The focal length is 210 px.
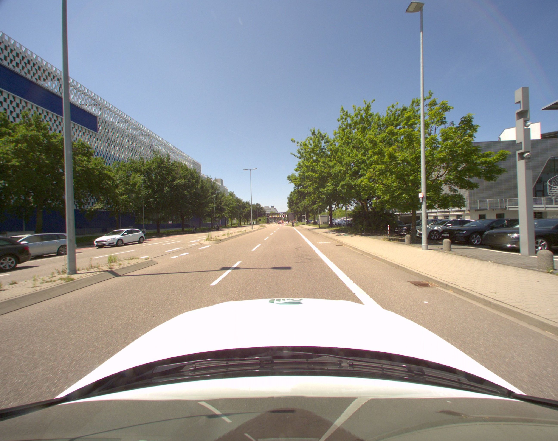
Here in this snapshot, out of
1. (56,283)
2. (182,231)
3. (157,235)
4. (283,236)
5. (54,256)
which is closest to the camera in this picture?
(56,283)

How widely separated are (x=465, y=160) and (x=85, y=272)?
15.3 metres

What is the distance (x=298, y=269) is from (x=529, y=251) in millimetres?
8281

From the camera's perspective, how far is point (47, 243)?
12411mm

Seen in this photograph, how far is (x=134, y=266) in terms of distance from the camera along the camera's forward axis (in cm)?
673

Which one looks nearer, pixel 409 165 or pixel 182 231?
pixel 409 165

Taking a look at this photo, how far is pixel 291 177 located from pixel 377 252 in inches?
1049

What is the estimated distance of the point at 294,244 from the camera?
13457 mm

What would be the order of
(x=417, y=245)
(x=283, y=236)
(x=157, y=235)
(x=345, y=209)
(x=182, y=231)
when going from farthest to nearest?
(x=182, y=231) → (x=157, y=235) → (x=345, y=209) → (x=283, y=236) → (x=417, y=245)

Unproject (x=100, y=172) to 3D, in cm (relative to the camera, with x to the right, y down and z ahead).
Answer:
(-2080, -523, 2381)

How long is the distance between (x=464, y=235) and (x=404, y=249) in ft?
14.6

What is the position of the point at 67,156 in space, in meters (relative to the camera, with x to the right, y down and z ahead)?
(-5.79, -1.68, 5.63)

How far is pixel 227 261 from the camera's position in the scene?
7959 mm

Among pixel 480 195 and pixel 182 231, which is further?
pixel 182 231

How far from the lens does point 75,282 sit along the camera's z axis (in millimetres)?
4944

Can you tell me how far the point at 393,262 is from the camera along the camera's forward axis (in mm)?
7037

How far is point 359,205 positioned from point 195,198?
134ft

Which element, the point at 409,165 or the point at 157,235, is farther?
the point at 157,235

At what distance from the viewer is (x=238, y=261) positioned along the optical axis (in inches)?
315

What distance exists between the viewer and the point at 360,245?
11.3 m

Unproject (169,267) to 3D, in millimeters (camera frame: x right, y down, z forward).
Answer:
(-3907, 1626, 7177)

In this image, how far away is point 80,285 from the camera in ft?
16.1

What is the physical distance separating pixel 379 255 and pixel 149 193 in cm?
4135
